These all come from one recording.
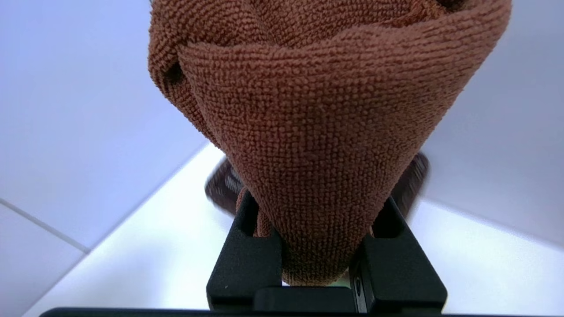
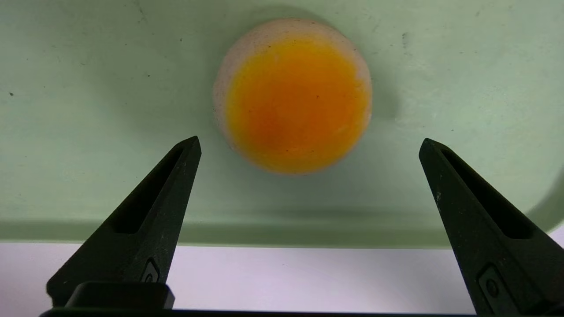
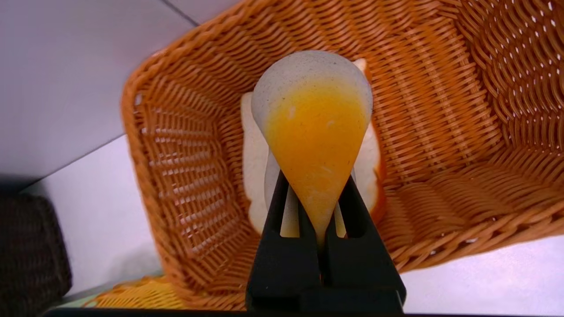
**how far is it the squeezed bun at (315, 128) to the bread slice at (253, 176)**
137 mm

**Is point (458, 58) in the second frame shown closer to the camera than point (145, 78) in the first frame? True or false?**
true

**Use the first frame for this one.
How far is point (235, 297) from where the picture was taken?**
66 mm

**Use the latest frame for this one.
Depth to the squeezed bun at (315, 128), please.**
84 mm

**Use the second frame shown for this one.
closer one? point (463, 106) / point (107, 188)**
point (463, 106)

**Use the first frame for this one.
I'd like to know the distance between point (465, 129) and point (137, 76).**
543 mm

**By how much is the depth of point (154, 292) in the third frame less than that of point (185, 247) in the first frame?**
237 mm

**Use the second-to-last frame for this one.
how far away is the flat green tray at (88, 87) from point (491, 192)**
169 mm

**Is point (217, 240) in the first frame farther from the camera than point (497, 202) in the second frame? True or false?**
true

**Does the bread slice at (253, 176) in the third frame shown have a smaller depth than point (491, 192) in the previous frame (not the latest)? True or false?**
false

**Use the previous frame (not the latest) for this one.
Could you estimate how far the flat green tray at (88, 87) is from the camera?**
135 mm

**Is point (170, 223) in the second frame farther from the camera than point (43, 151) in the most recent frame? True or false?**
false

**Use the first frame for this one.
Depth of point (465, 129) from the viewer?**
310 mm

